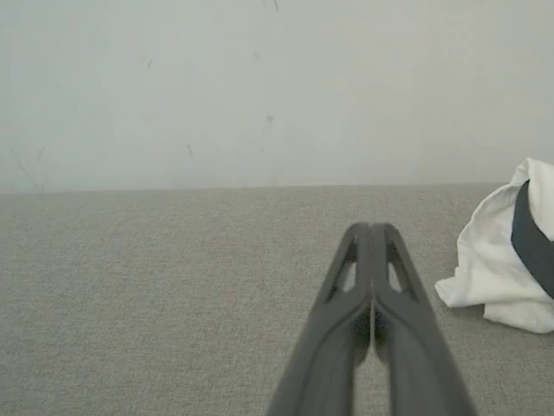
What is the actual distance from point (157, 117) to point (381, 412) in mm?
533

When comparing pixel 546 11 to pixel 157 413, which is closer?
pixel 157 413

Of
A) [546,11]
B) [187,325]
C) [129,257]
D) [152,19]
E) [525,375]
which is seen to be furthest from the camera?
[152,19]

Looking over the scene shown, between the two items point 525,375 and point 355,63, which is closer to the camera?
point 525,375

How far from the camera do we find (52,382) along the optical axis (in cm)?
28.6

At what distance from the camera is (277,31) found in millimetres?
564

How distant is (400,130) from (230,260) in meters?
0.348

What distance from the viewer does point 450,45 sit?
0.527m

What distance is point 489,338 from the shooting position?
0.264 metres

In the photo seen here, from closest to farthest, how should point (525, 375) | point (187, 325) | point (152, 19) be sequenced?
point (525, 375) < point (187, 325) < point (152, 19)

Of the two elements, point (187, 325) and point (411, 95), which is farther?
point (411, 95)

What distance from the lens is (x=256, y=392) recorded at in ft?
0.844

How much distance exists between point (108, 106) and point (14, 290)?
360mm

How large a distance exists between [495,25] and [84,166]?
2.044ft

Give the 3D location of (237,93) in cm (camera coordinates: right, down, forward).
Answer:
(-5.4, -15.7, 61.8)

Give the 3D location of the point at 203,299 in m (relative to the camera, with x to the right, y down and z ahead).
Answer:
(-0.050, 0.064, 0.329)

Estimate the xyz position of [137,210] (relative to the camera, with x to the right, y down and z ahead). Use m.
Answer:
(-0.136, 0.001, 0.477)

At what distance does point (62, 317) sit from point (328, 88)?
0.407 metres

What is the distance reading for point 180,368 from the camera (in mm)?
279

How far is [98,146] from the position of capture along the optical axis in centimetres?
69.9

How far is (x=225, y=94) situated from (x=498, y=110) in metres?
0.381

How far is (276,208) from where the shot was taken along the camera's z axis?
452 mm

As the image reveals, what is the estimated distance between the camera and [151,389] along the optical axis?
0.886 ft
